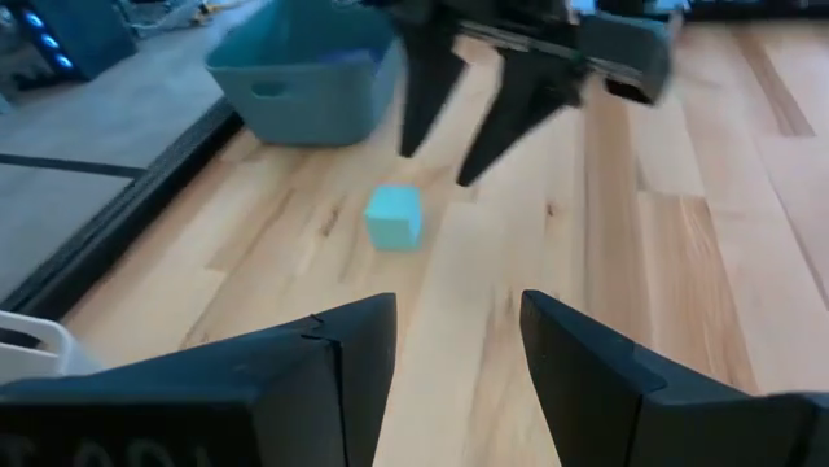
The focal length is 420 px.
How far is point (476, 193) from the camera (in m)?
0.312
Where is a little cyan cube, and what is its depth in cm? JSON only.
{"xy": [393, 213], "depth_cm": 26.3}
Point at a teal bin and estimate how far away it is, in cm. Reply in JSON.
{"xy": [329, 103], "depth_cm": 33.2}
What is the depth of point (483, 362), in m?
0.223
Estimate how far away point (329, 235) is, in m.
0.298
